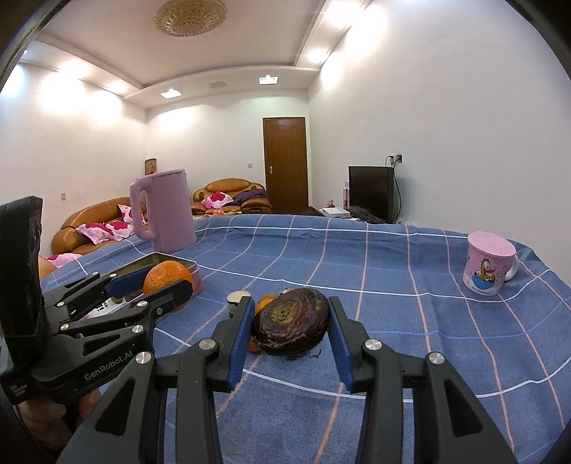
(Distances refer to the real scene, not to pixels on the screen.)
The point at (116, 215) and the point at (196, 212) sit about 4.4 feet from each other.
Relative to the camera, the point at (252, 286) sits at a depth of 1.2 feet.
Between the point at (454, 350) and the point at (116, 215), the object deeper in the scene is the point at (116, 215).
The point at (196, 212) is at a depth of 11.0 feet.
